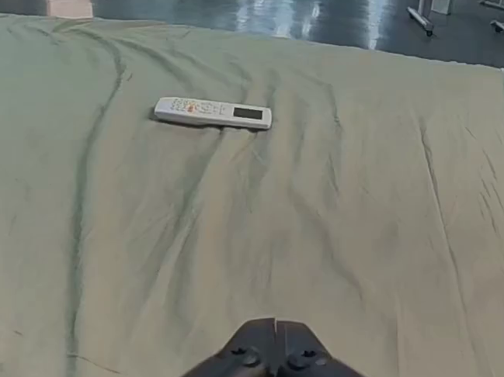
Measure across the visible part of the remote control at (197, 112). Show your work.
Actual size ~ 15.7 cm
Endpoints: (154, 108), (270, 120)
Apparent size = sqrt((270 - 154)**2 + (120 - 108)**2) = 117 px
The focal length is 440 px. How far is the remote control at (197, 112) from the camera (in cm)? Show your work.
Depth = focal length * actual size / apparent size = 440 * 15.7 / 117 = 59.0 cm
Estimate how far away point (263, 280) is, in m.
0.36
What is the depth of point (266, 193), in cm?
46.1
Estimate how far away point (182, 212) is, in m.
0.42
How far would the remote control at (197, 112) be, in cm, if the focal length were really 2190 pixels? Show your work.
Depth = focal length * actual size / apparent size = 2190 * 15.7 / 117 = 293.9 cm
